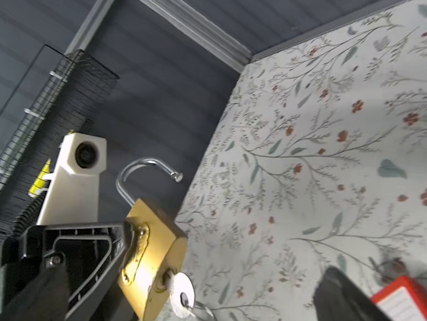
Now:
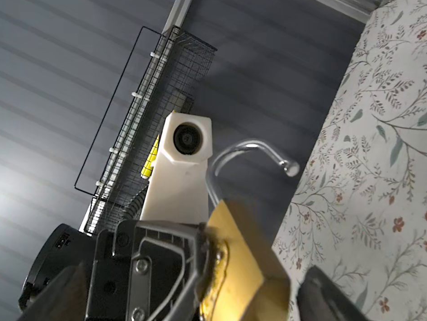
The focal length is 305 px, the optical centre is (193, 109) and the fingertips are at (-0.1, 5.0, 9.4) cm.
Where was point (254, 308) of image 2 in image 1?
[167, 257]
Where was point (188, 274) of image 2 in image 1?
[114, 250]
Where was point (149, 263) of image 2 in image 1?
[62, 258]
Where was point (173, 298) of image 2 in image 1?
[98, 272]
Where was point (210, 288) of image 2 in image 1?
[135, 254]
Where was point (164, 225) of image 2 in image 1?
[79, 224]
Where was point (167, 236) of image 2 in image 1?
[86, 230]
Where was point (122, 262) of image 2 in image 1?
[31, 262]
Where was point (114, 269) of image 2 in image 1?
[23, 269]
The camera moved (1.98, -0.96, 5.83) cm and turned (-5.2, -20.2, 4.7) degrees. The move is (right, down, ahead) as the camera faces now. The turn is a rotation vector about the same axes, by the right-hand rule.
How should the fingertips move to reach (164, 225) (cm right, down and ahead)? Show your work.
Same point in image 1: (79, 224)
Lens distortion: small
With the camera's turn undone = (79, 224) rotated by (5.2, 20.2, -4.7) degrees = (201, 191)
Disparity in x = 201 - 164 = 37 px
Pixels from centre = 201 - 193 = 8 px
Depth = (focal length * move right - pixels from centre * move ahead) / disparity = (305 * 1.98 - 8 * 5.83) / 37 = (603.9 - 46.64) / 37 = 557.26 / 37 = 15.1 cm
Right of the camera ≈ -1.4 cm
Down from the camera ≈ 5.4 cm
Offset = (right, down, depth) - fingertips = (-1.4, 5.4, 15.1) - (-0.1, 5.0, 9.4) = (-1.3, 0.4, 5.7) cm
Between the fingers? no
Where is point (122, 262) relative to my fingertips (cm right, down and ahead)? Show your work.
Same point in image 1: (31, 262)
Lens distortion: small
With the camera's turn undone = (31, 262) rotated by (5.2, 20.2, -4.7) degrees = (165, 222)
Disparity in x = 165 - 122 = 43 px
Pixels from centre = 165 - 193 = -28 px
Depth = (focal length * move right - pixels from centre * move ahead) / disparity = (305 * 1.98 - (-28) * 5.83) / 43 = (603.9 - (-163.24)) / 43 = 767.14 / 43 = 17.8 cm
Right of the camera ≈ -4.1 cm
Down from the camera ≈ 8.3 cm
Offset = (right, down, depth) - fingertips = (-4.1, 8.3, 17.8) - (-0.1, 5.0, 9.4) = (-4.0, 3.3, 8.4) cm
Between the fingers? no
